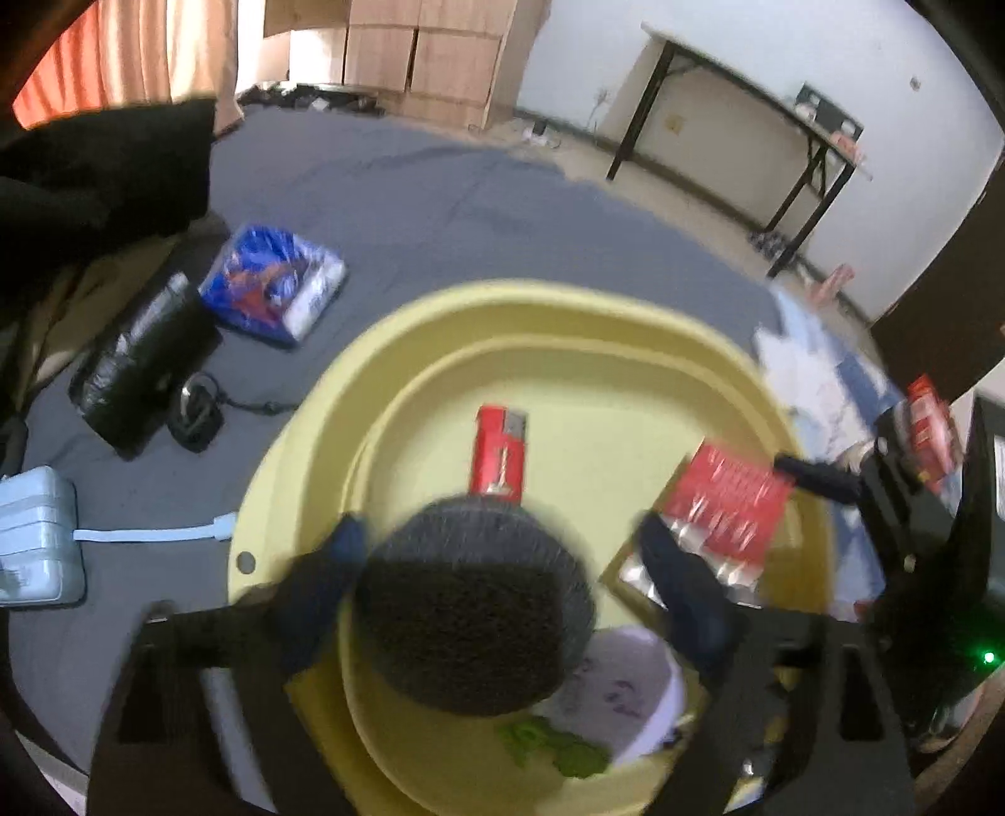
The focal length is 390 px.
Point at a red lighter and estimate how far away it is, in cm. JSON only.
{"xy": [499, 452], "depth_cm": 15.8}
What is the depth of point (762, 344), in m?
0.242
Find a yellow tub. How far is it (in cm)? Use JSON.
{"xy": [742, 364], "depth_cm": 18.2}
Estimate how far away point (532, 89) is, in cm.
133.4
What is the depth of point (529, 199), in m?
0.254
